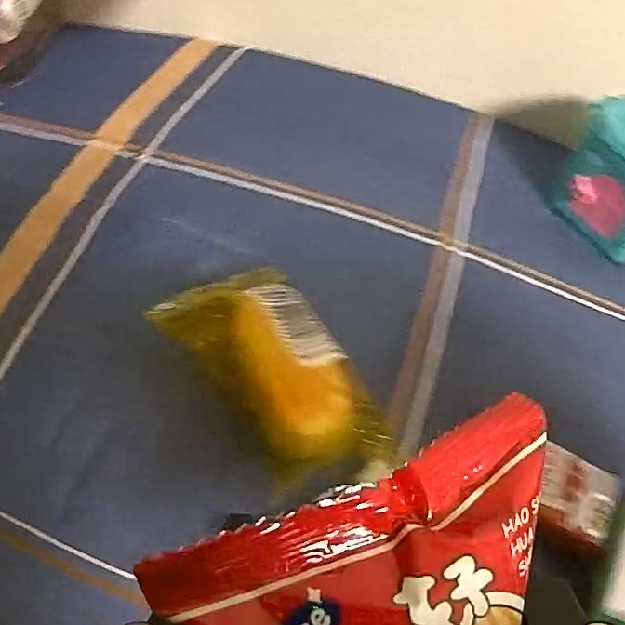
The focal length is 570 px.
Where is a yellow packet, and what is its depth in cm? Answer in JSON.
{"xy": [252, 330], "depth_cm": 23.3}
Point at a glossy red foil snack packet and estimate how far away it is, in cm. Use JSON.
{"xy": [381, 599], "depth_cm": 7.8}
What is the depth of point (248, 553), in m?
0.079
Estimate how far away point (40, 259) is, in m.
0.272
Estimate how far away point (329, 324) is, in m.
0.286
